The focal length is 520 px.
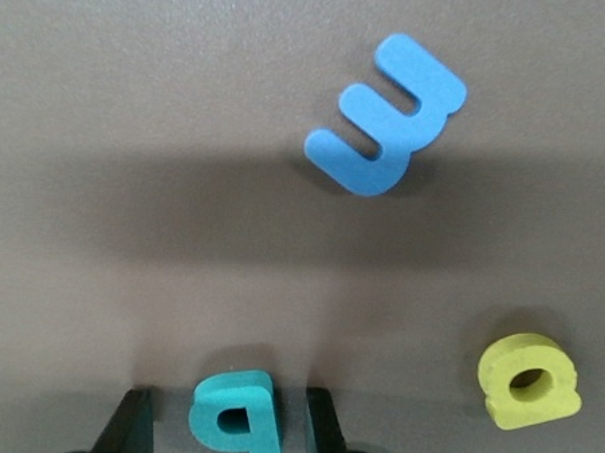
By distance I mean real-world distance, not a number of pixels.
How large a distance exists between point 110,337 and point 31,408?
0.119ft

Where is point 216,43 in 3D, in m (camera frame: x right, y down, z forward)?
(-0.021, -0.045, 0.126)

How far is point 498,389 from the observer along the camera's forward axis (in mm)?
148

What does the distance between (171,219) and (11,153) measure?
4.5cm

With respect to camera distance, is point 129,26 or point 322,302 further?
point 322,302

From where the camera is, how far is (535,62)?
5.14 inches

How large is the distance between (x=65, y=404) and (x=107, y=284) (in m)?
0.042

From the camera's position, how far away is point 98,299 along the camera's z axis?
0.143 m

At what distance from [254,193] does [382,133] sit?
1.42 inches

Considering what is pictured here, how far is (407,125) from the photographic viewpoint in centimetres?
12.7

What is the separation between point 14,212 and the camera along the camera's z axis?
0.443ft

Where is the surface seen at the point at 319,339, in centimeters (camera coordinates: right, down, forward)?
(0.5, 3.2, 14.9)

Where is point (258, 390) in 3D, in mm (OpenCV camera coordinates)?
(-13, 46, 146)

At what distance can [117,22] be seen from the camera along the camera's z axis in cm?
12.3

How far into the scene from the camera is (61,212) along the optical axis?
136mm

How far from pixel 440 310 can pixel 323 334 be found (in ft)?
0.108

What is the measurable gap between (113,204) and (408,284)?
8.3cm

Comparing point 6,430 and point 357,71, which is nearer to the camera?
point 357,71

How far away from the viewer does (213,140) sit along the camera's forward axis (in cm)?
13.2

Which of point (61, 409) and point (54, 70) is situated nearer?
point (54, 70)

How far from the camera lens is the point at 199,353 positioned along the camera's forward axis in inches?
5.85
